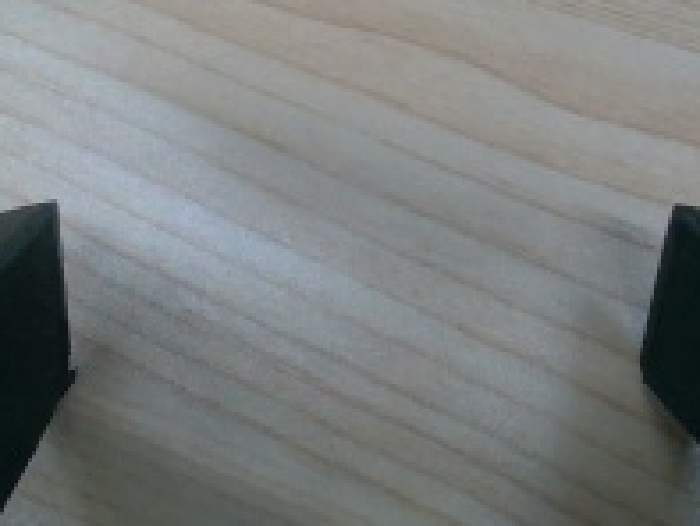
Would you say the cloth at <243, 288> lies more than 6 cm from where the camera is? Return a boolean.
not found

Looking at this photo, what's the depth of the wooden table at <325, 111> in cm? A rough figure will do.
12

